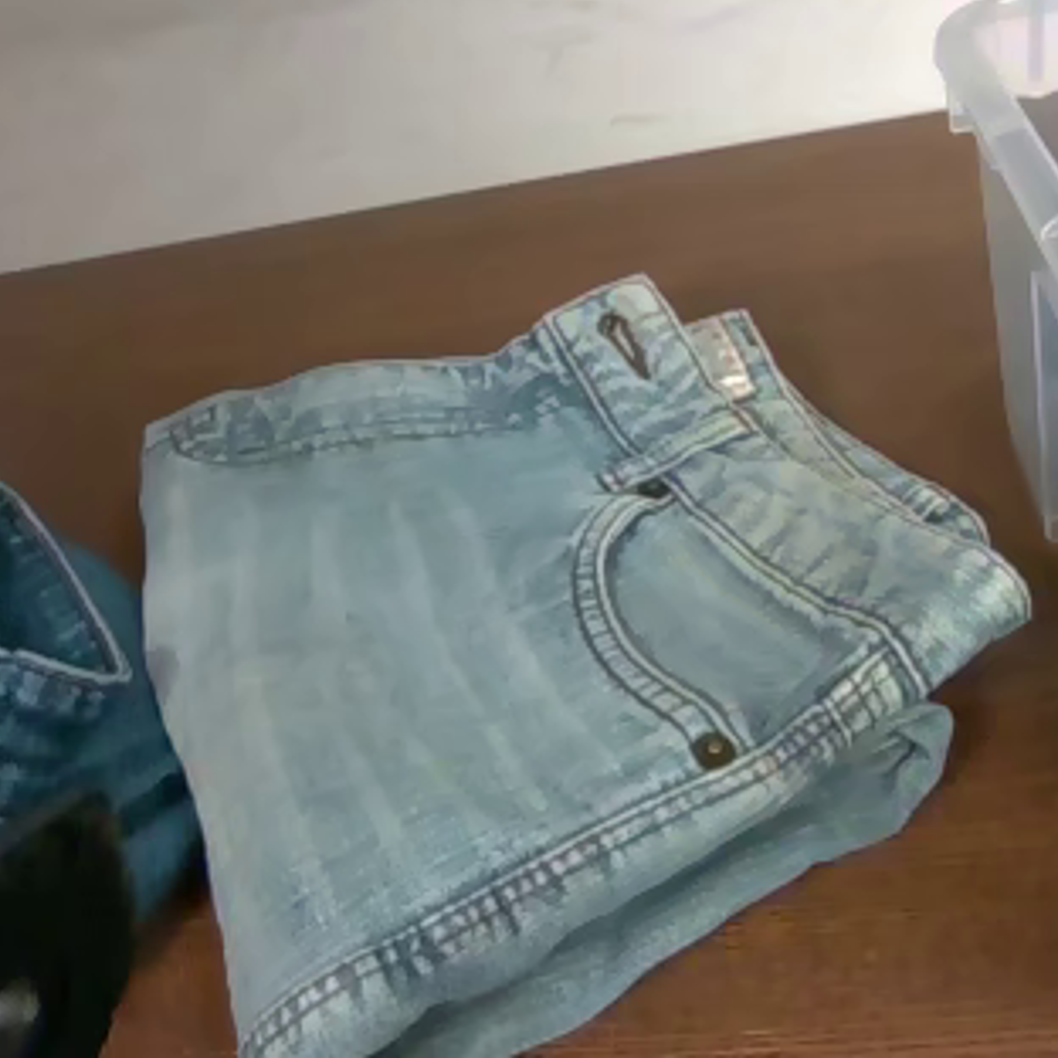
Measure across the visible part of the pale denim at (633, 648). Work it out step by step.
Actual size ≈ 20.3 cm
Opposite edges: (193, 772), (989, 549)
Size in the image = √((989 − 193)² + (772 − 549)²) = 827 px
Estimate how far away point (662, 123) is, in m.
0.60
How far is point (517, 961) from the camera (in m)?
0.22
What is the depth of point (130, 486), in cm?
45.3
